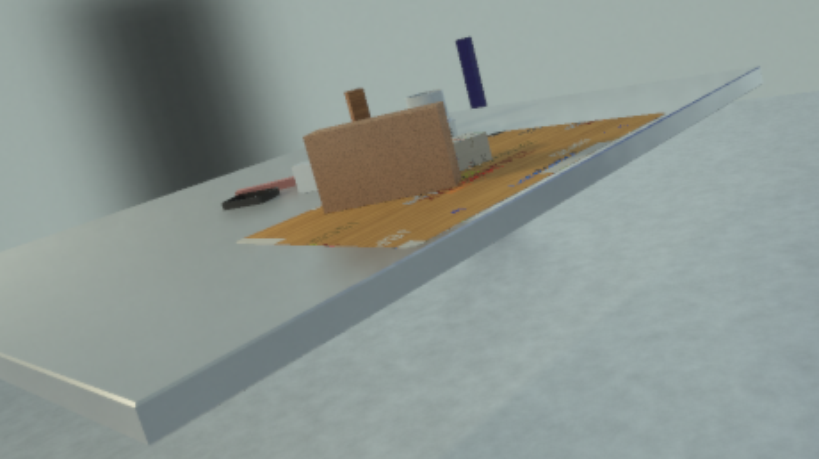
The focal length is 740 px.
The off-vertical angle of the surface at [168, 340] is 90 degrees.
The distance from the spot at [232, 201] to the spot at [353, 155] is 30.2 centimetres.
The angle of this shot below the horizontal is 14 degrees.
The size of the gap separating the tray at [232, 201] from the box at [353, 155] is 18.7 centimetres.
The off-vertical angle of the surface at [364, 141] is 0 degrees.
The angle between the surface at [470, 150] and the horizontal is 89 degrees.
